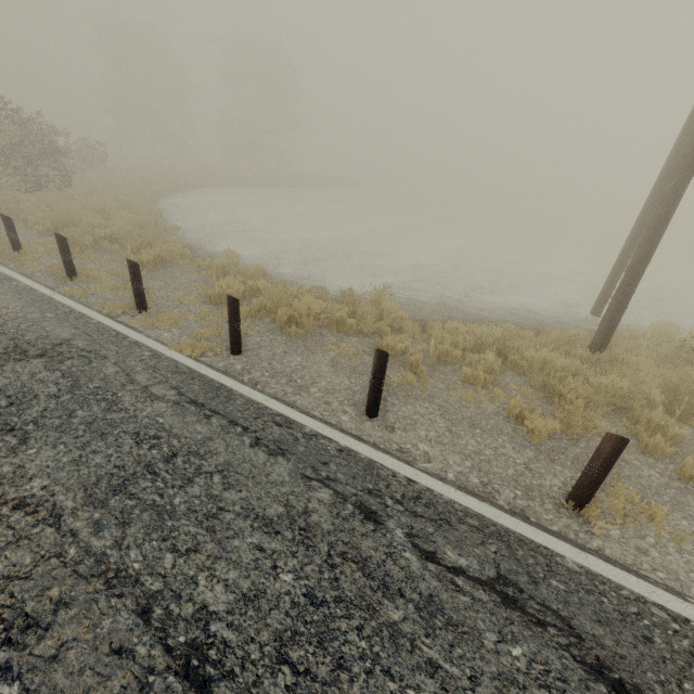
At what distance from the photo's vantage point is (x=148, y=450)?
3.58 m

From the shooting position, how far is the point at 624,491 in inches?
157

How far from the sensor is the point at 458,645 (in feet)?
7.80

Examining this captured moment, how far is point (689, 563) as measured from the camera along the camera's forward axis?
10.8 feet

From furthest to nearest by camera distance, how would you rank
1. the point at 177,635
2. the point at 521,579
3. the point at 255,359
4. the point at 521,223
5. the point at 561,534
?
the point at 521,223 > the point at 255,359 > the point at 561,534 > the point at 521,579 > the point at 177,635

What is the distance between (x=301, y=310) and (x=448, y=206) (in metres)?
34.6

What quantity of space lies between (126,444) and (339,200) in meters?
30.7

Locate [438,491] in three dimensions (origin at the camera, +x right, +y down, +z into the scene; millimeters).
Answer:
(943, 1490, 3572)

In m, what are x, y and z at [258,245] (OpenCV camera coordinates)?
(-3.46, -3.97, 13.60)

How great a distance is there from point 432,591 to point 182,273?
351 inches

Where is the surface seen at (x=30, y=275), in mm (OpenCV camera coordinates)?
(-7117, -1599, 7812)

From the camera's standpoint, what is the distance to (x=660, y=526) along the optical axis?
363 centimetres

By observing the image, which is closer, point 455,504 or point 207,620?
point 207,620

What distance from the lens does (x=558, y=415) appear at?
4691 millimetres

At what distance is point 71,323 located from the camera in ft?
19.1

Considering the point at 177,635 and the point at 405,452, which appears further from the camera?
the point at 405,452

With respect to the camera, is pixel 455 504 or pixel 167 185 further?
pixel 167 185

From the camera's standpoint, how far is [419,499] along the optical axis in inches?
136

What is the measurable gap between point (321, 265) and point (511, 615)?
35.5ft

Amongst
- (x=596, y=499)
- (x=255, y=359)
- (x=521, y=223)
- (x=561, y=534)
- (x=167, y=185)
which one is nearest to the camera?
(x=561, y=534)

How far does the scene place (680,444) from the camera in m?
4.91
